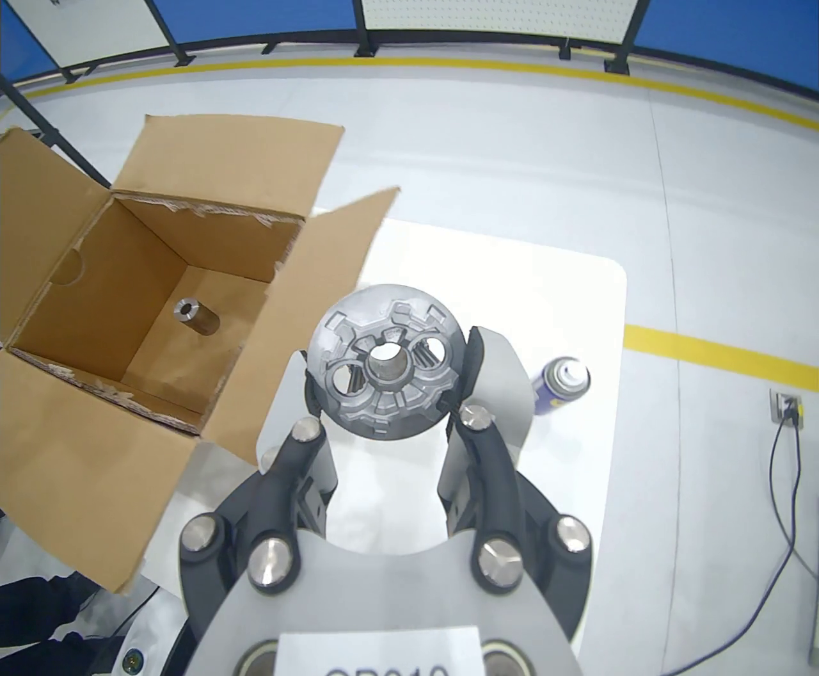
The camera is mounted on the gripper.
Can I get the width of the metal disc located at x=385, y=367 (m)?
0.053 m

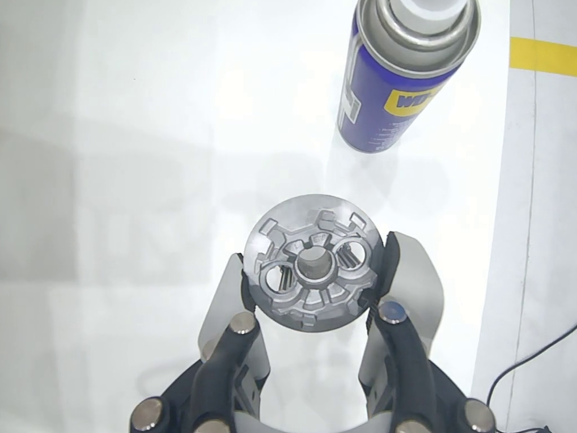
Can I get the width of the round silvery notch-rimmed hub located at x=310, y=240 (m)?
0.052 m

